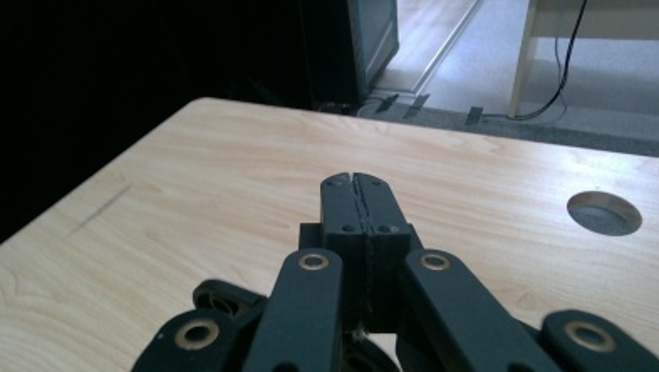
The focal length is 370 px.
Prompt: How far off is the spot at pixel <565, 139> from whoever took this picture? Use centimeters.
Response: around 136 cm

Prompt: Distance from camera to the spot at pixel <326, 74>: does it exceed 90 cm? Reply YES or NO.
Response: YES

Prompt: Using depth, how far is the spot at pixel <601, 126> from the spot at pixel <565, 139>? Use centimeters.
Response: around 15 cm

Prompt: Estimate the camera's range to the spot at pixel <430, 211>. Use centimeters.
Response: around 33 cm

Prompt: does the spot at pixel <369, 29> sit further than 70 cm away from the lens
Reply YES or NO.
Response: YES

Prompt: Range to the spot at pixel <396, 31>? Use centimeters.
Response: around 206 cm

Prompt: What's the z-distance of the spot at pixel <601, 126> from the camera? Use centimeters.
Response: around 137 cm

